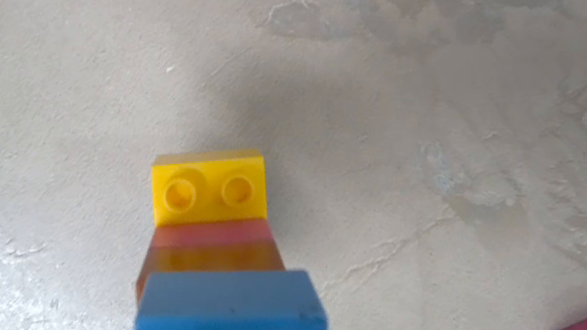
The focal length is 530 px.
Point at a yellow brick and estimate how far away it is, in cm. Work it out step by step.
Pixel: (209, 188)
Opposite edges: (153, 191), (265, 183)
Span in the image = √((265 − 153)² + (191 − 183)²) = 112 px
Actual span ≈ 3.2 cm
Depth = focal length × actual span / span in the image = 530 × 3.2 / 112 = 15.1 cm
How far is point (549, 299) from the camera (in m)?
0.217
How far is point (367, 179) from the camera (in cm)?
21.2
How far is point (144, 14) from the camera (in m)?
0.206
